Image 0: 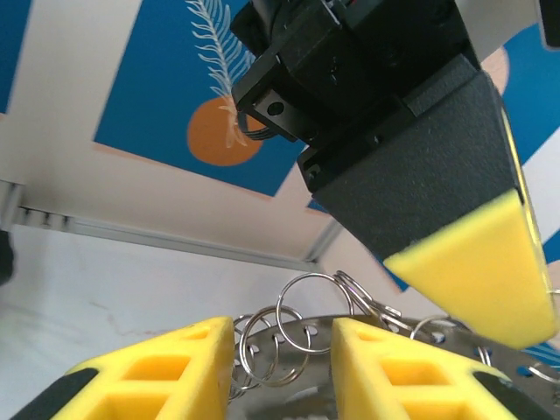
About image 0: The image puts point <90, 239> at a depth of 59.4 cm.
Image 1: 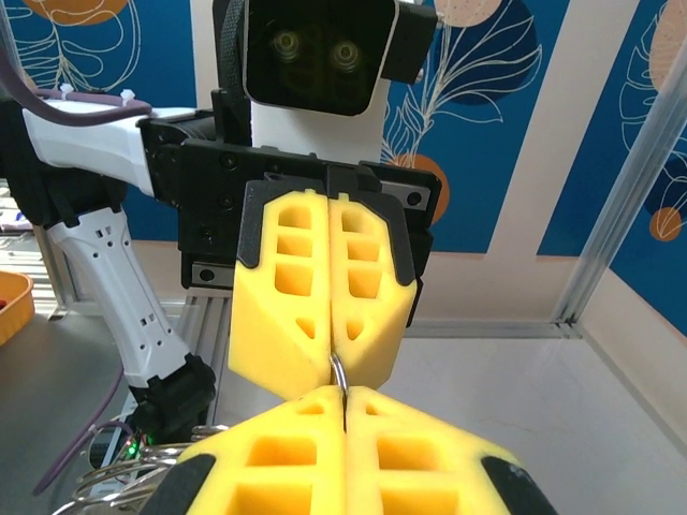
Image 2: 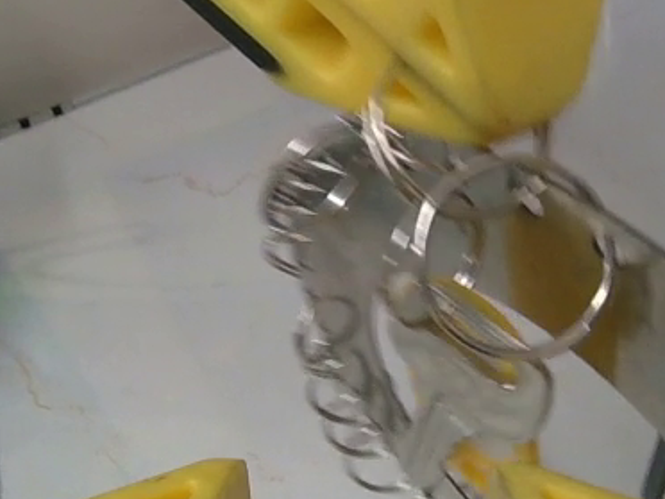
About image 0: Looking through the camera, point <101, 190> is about 66.9 cm away.
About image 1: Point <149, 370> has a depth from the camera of 45.7 cm.
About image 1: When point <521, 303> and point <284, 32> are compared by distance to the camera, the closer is point <284, 32>.
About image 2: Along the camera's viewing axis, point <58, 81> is 66.9 cm out.
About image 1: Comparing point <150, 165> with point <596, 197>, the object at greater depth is point <596, 197>.
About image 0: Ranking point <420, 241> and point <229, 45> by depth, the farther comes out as point <229, 45>.
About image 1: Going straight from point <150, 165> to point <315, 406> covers 24.7 cm.
